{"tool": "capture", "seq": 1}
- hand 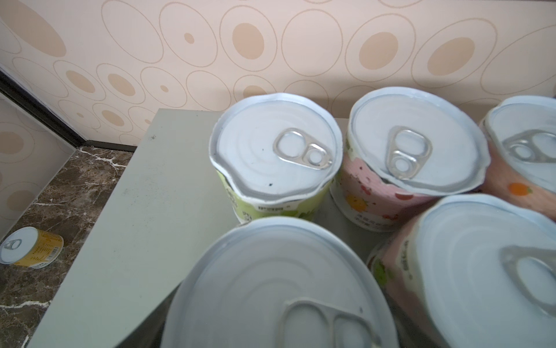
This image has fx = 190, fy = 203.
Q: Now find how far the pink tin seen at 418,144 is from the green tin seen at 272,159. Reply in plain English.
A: The direct distance between the green tin seen at 272,159 and the pink tin seen at 418,144 works out to 8.1 centimetres.
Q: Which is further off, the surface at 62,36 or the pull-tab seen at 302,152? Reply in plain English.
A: From the camera's viewpoint, the farther of the surface at 62,36 and the pull-tab seen at 302,152 is the surface at 62,36.
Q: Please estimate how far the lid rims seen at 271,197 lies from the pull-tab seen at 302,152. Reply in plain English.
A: The lid rims seen at 271,197 and the pull-tab seen at 302,152 sit about 2.8 centimetres from each other.
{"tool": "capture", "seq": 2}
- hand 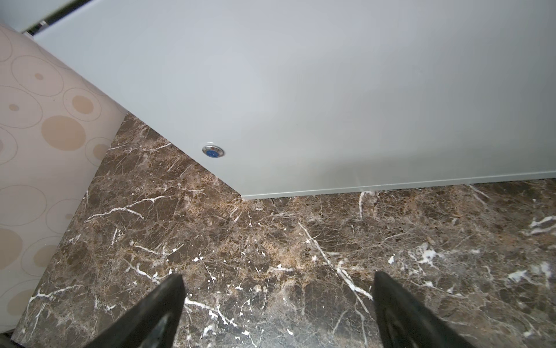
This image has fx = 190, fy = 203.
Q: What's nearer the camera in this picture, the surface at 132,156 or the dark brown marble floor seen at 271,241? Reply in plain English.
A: From the camera's viewpoint, the closer of the surface at 132,156 and the dark brown marble floor seen at 271,241 is the dark brown marble floor seen at 271,241.
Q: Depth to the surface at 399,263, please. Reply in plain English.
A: From the viewpoint of this photo, the surface at 399,263 is 28.1 centimetres away.
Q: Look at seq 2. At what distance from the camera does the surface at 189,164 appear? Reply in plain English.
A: The distance from the camera to the surface at 189,164 is 51.5 centimetres.
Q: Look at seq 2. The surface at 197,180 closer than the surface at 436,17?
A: Nope
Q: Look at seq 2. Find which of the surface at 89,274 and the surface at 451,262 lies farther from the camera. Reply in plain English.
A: Of the surface at 89,274 and the surface at 451,262, the one with the larger depth is the surface at 89,274.
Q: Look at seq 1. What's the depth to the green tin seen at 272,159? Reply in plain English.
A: In camera coordinates, the green tin seen at 272,159 has a depth of 10.1 centimetres.
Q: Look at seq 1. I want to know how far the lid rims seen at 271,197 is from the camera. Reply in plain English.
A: The lid rims seen at 271,197 sit 9.2 centimetres from the camera.
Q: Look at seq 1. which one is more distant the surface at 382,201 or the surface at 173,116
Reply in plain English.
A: Between the surface at 382,201 and the surface at 173,116, the greater distance from the camera belongs to the surface at 173,116.
